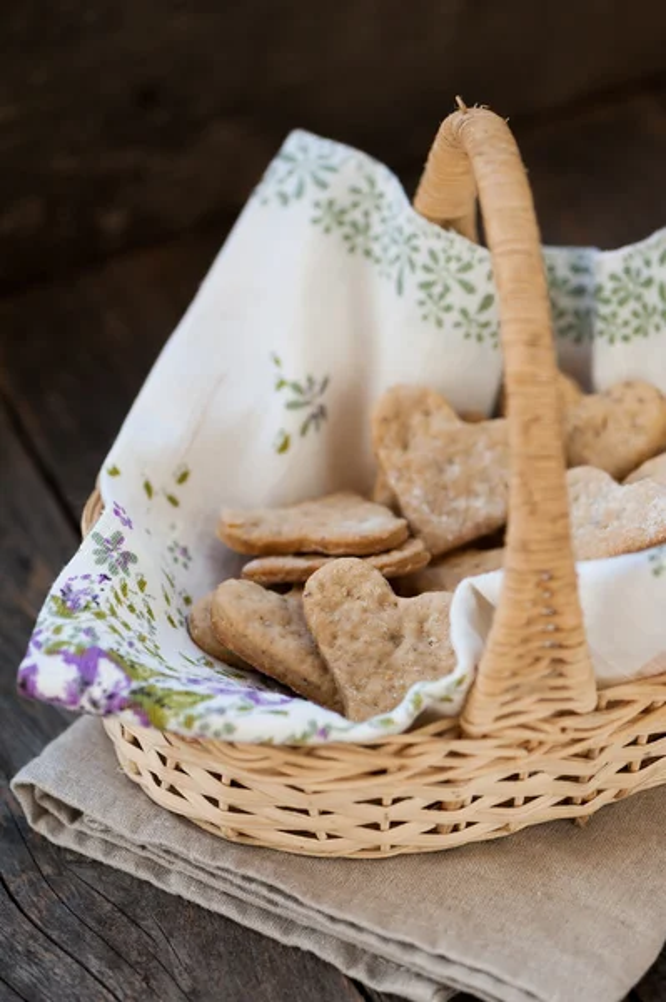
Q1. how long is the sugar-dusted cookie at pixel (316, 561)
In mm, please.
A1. 60 millimetres

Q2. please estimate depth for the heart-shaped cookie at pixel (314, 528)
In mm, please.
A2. 688 millimetres

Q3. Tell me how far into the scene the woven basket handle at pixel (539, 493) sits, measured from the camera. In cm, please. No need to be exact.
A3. 57 centimetres

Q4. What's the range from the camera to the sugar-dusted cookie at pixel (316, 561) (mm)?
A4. 677 millimetres

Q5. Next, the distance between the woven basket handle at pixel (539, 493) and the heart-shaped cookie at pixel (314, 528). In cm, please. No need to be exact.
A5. 14 centimetres

